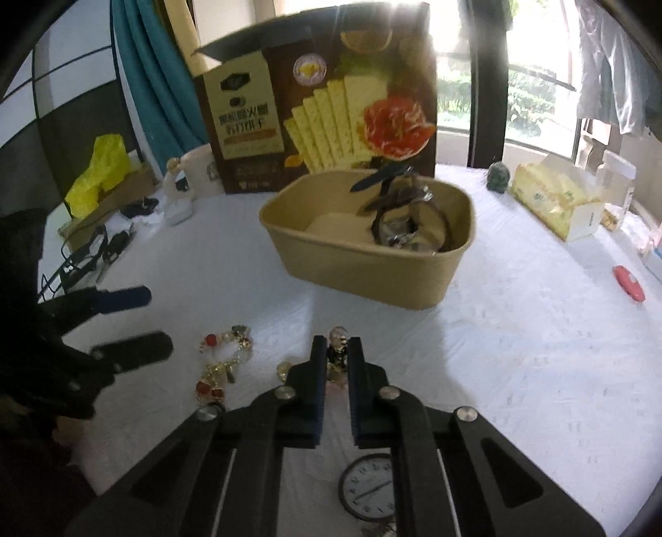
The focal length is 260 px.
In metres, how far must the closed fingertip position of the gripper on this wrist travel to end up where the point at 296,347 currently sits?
0.048

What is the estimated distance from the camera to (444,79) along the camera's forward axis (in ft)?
4.501

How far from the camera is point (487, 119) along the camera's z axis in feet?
1.198

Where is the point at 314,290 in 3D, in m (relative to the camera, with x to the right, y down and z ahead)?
(-0.016, 0.011, 0.203)

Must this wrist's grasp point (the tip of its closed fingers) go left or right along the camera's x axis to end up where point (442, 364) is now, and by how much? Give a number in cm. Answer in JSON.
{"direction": "right", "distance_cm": 6.6}

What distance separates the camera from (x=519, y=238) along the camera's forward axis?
0.714 feet

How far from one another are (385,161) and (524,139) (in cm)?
202.0

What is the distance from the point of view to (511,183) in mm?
294

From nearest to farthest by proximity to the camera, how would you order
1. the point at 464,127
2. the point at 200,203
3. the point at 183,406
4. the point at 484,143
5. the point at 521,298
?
1. the point at 183,406
2. the point at 521,298
3. the point at 200,203
4. the point at 484,143
5. the point at 464,127

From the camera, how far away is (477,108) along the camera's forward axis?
14.20 inches

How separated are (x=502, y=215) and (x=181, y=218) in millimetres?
446

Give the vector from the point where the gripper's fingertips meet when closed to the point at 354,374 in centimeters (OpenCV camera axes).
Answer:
(0.6, 0.0, -4.0)

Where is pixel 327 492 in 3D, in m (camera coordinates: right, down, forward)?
(-0.004, 0.112, 0.096)

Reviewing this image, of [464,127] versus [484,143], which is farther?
[464,127]

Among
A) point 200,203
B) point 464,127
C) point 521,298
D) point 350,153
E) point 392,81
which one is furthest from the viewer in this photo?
point 464,127

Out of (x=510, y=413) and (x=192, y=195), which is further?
(x=192, y=195)

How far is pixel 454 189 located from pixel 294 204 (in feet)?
0.496

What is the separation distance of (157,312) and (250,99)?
0.279 m

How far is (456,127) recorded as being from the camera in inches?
61.09

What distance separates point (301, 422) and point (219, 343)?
0.428 feet

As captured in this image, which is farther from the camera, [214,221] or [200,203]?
[200,203]

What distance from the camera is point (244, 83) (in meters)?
0.240

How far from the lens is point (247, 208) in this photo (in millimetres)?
332

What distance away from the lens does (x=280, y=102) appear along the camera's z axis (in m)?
0.255

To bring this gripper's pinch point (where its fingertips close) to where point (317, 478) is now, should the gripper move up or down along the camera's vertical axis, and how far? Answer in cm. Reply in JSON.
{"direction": "down", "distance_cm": 7.0}

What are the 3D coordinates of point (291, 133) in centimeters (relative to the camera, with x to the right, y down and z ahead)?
(-5.5, -18.4, 28.5)

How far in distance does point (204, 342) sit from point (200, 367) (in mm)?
21
